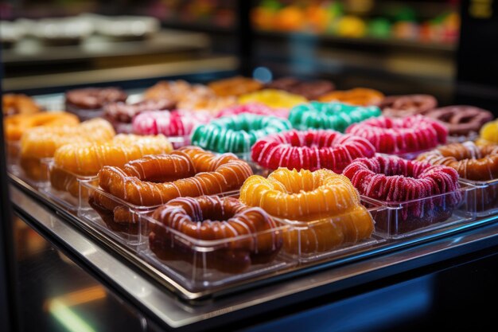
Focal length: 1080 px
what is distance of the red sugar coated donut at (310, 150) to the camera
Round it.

Around 32 inches.

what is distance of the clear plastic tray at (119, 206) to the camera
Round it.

Around 29 inches.

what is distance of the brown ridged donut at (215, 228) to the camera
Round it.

Around 26 inches.

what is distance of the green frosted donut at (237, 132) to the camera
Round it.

Around 35 inches.

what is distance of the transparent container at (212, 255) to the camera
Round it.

Around 26 inches.

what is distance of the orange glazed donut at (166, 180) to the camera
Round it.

Around 31 inches.

